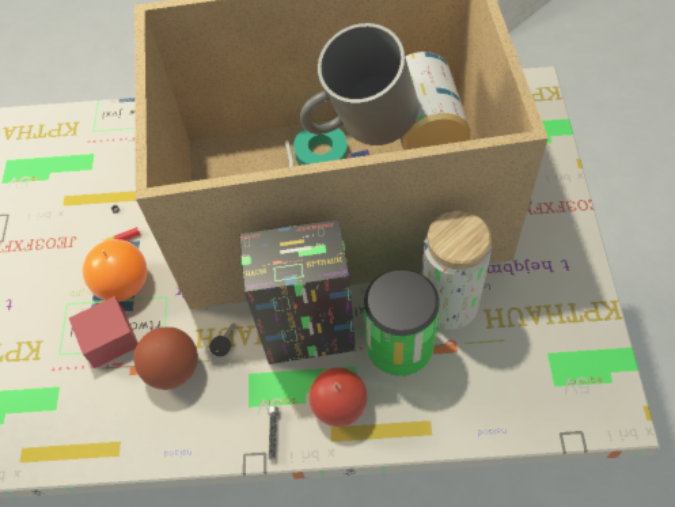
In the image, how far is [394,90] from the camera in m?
0.698

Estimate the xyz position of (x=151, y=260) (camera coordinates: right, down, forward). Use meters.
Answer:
(-0.224, 0.008, 0.906)

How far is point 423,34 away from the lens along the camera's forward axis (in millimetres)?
896

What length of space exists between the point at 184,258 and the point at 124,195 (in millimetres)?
229

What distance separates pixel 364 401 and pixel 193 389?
19.2 cm

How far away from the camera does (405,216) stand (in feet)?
2.521

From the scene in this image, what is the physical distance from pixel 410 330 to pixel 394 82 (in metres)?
0.233

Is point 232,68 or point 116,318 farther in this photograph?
point 232,68

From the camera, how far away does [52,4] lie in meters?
2.187

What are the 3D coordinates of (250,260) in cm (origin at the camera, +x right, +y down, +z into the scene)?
(-8.1, 0.6, 70.2)

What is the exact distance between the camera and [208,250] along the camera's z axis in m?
0.770

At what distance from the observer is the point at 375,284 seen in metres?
0.747

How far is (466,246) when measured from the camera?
721 mm

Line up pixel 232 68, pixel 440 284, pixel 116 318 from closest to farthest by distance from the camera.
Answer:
1. pixel 440 284
2. pixel 116 318
3. pixel 232 68

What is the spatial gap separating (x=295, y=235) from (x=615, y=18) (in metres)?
1.663

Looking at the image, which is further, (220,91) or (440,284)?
(220,91)

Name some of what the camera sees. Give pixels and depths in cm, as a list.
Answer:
- block [103, 332]: 81.6 cm
- can [401, 321]: 72.5 cm
- jar [457, 265]: 71.7 cm
- mug [363, 75]: 79.6 cm

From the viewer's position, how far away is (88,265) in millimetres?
836
